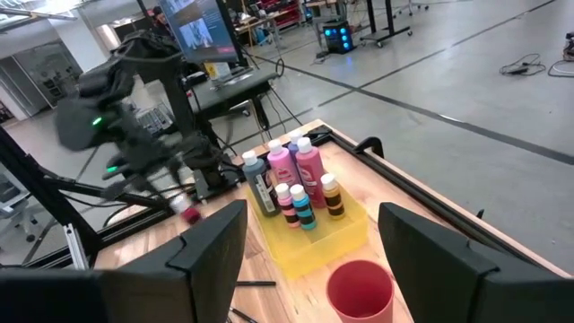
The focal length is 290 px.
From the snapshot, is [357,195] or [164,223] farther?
[164,223]

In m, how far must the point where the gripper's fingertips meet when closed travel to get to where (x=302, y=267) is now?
0.437

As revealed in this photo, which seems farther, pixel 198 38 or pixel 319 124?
pixel 198 38

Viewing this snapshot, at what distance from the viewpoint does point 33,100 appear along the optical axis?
15.571 ft

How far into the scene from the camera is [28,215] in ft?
8.856

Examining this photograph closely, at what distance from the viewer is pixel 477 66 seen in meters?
3.087

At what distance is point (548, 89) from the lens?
239.0cm

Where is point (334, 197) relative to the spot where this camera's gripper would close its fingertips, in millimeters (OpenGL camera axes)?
(84, -50, -472)

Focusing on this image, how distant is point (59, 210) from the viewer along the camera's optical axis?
0.698m

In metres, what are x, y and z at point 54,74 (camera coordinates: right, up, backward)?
(-3.800, 1.460, -4.724)

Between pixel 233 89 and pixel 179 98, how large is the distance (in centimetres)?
50.3

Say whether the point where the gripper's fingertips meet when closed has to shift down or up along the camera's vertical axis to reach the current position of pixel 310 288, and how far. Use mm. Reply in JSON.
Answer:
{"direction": "down", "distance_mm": 195}

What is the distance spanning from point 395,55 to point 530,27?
60.77 inches

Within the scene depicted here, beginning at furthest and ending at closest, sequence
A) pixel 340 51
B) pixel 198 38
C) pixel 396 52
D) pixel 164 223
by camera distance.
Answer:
pixel 340 51 → pixel 396 52 → pixel 198 38 → pixel 164 223

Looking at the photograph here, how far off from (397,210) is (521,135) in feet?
8.235

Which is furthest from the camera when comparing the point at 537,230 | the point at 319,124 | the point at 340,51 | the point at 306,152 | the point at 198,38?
the point at 340,51

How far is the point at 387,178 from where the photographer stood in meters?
0.672

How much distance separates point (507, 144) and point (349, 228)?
206.0 cm

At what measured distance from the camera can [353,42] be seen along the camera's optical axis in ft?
16.899

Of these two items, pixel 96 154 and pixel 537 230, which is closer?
pixel 537 230

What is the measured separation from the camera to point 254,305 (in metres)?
0.501

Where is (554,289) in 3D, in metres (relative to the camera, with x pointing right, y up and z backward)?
(0.041, -0.019, -0.044)

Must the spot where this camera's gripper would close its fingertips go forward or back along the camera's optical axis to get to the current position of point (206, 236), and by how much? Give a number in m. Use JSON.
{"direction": "back", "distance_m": 0.036}

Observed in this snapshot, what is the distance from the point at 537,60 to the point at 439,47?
1276 millimetres

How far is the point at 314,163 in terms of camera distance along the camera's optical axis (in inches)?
23.47

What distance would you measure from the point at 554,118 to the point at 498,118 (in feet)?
1.071

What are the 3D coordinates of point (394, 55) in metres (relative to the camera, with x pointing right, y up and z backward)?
(1.531, 1.550, -4.162)
